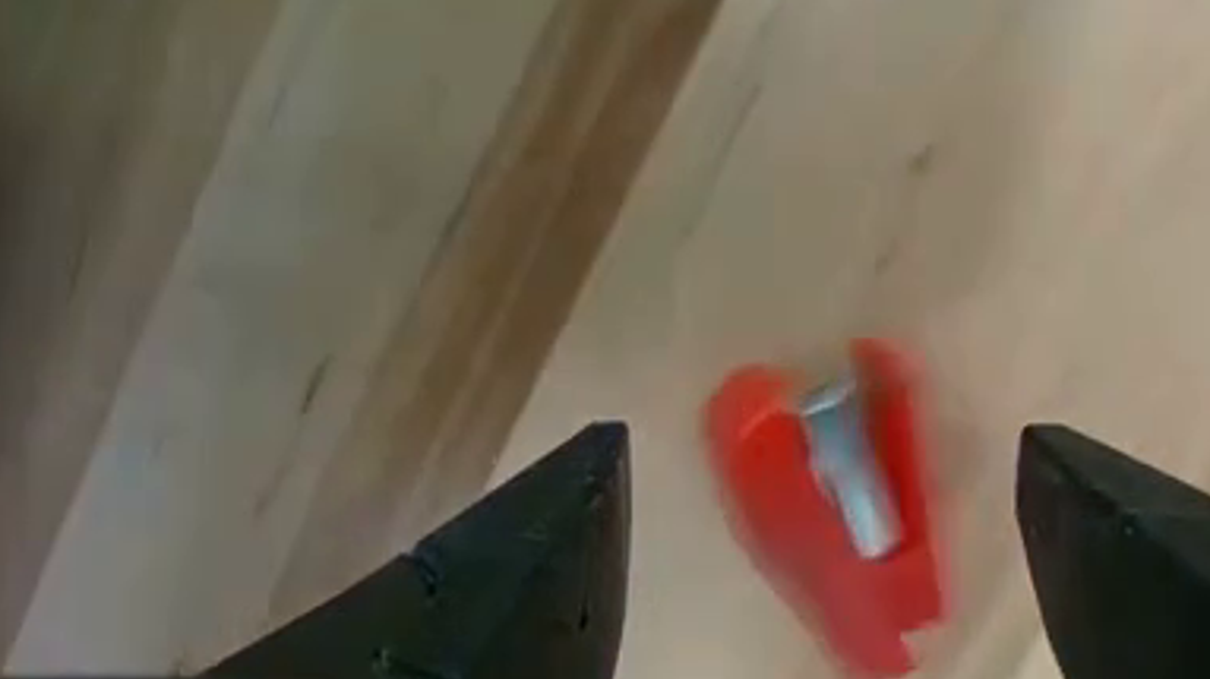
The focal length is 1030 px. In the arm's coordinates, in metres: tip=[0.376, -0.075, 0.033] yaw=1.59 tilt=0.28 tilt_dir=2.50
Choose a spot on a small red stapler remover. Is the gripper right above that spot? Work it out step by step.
Small red stapler remover: at (816, 506)
Going straight down, the gripper lands at: (804, 462)
Offset right in the image ≈ 0.002 m
Offset up in the image ≈ -0.005 m
Image right, in the arm's axes = (cos(yaw), sin(yaw)) = (cos(1.59), sin(1.59)) = (-0.019, 1.000)
Image up, in the arm's axes = (-sin(yaw), cos(yaw)) = (-1.000, -0.019)
Move = offset right * image right + offset up * image up = 0.002 * (-0.019, 1.000) + (-0.005) * (-1.000, -0.019) = (0.005, 0.002) m
Target = tip + move = (0.376, -0.075) + (0.005, 0.002) = (0.381, -0.073) m
Distance to move = sqrt(0.005^2 + 0.002^2) = 0.005 m
Lined up (within 0.02 m)? 0.005 < 0.02, so yes
